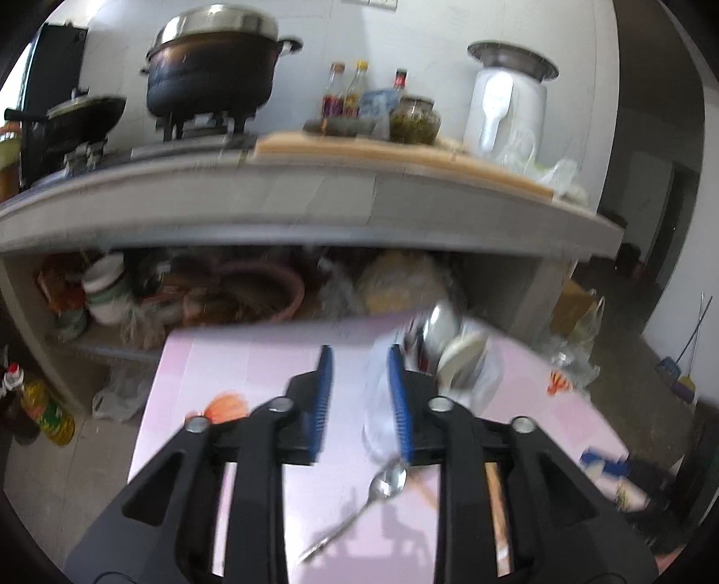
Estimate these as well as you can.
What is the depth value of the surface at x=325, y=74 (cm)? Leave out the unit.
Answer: 62.0
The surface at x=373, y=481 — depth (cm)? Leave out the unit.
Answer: 26.1
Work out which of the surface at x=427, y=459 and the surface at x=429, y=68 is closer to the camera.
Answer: surface at x=427, y=459
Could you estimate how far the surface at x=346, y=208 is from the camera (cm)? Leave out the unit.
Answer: 29.9
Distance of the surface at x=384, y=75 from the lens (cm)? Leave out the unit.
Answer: 64.4
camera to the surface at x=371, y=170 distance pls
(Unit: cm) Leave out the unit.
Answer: 28.2
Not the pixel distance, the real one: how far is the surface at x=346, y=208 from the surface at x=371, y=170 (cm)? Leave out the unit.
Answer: 5.0
